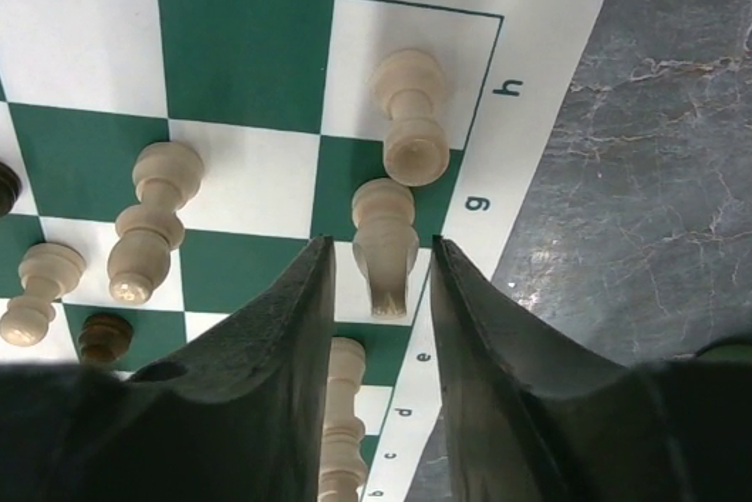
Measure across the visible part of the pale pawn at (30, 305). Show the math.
True span ≈ 2.8 cm
Endpoints: (10, 344), (63, 246)
Span in pixels = √((63 - 10)² + (344 - 246)²) = 111 px
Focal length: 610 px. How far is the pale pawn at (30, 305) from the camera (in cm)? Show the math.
Depth = focal length × true span / span in pixels = 610 × 2.8 / 111 = 15.4 cm
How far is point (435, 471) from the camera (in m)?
0.277
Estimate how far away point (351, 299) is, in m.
0.195
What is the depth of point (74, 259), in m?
0.174
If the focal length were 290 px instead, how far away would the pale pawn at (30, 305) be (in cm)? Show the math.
Depth = focal length × true span / span in pixels = 290 × 2.8 / 111 = 7.3 cm
